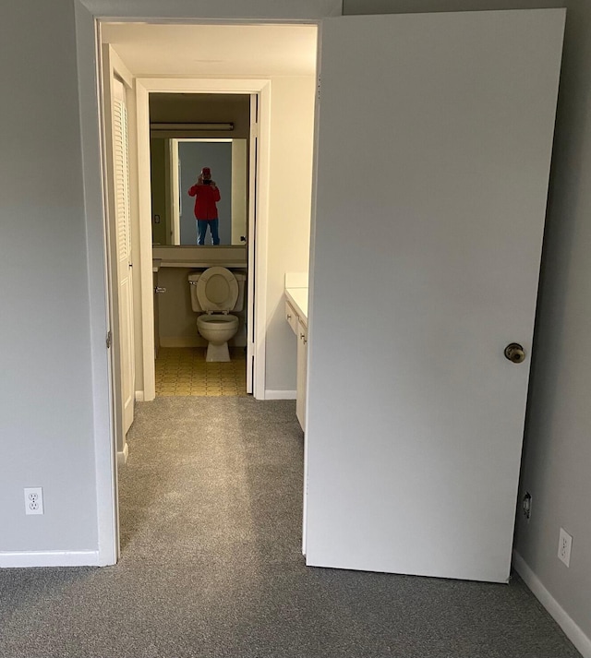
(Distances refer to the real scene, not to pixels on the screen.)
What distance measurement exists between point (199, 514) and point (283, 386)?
175 cm

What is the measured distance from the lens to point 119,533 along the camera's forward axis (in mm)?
2688

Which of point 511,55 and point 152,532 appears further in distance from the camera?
point 152,532

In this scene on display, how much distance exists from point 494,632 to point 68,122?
2.28 metres

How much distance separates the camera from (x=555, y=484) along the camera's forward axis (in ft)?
7.45

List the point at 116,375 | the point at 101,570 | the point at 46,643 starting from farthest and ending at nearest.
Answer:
1. the point at 116,375
2. the point at 101,570
3. the point at 46,643

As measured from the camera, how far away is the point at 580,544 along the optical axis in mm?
2104

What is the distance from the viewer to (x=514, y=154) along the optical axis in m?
2.15

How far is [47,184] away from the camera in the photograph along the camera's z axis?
225 centimetres

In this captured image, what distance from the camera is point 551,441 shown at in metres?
2.30

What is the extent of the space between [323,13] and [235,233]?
3830mm

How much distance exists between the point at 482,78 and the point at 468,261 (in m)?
0.61

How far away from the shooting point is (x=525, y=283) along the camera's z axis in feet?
7.33

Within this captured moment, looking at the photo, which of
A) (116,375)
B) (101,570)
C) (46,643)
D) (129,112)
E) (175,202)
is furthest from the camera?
(175,202)

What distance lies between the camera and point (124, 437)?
350 cm

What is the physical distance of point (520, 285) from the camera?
2.24 m

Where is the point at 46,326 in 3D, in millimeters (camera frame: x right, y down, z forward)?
(-912, -10, 2344)

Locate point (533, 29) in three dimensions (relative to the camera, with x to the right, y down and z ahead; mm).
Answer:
(770, -972, 2070)

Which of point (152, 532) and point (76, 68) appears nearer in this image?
point (76, 68)

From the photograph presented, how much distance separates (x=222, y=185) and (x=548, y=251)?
406 cm

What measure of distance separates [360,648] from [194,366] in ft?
12.0

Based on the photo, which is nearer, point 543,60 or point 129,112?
point 543,60

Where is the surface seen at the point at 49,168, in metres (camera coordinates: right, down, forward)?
(-0.86, -0.56, 2.24)
